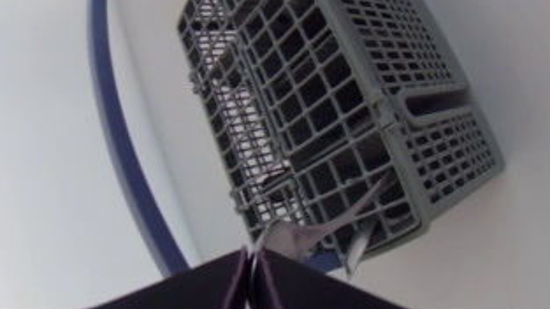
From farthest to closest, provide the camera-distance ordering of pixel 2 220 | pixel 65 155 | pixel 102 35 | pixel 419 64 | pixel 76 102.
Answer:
pixel 76 102 → pixel 65 155 → pixel 2 220 → pixel 419 64 → pixel 102 35

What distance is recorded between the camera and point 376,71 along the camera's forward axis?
7.60 inches

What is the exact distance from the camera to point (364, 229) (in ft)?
0.63

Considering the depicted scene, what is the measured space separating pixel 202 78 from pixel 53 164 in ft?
1.49

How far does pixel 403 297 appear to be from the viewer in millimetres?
330

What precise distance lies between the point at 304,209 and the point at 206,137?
356mm

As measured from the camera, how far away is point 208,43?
11.17 inches

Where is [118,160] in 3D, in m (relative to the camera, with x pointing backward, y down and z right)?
(-0.178, 0.003, -0.074)

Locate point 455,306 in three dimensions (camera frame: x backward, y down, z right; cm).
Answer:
(-28.6, 12.3, 15.0)

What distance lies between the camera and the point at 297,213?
0.765 feet

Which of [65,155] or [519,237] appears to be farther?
[65,155]

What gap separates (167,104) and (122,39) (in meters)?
0.25

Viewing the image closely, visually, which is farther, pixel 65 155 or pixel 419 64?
pixel 65 155

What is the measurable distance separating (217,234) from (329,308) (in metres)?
0.55

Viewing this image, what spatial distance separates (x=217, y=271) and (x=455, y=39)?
0.806ft

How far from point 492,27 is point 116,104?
0.24 metres

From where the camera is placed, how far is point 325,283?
74 millimetres

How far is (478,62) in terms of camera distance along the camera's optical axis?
0.24 meters

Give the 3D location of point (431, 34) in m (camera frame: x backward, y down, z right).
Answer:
(-0.249, -0.082, 0.107)

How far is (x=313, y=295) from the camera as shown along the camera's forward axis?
0.216 ft

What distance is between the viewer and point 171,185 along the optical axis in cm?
69.3

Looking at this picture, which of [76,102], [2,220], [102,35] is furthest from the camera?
[76,102]
